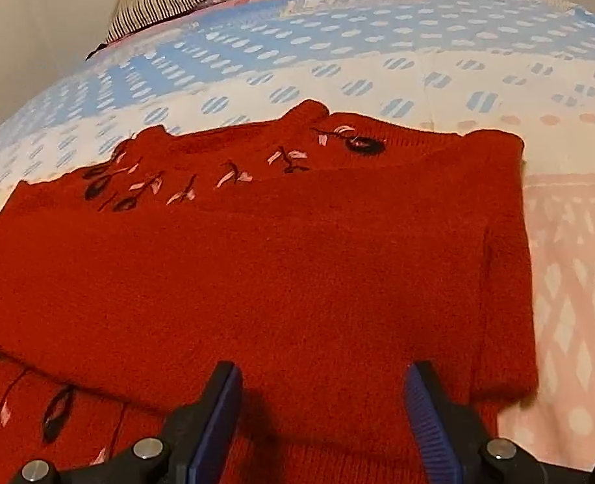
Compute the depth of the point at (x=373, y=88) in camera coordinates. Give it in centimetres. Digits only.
32.6
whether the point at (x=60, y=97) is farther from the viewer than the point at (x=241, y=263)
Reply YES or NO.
YES
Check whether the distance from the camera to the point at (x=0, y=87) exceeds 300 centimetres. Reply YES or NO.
NO
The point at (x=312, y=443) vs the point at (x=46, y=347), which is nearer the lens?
point at (x=312, y=443)
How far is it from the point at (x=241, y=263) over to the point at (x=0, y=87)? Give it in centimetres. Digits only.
209.4
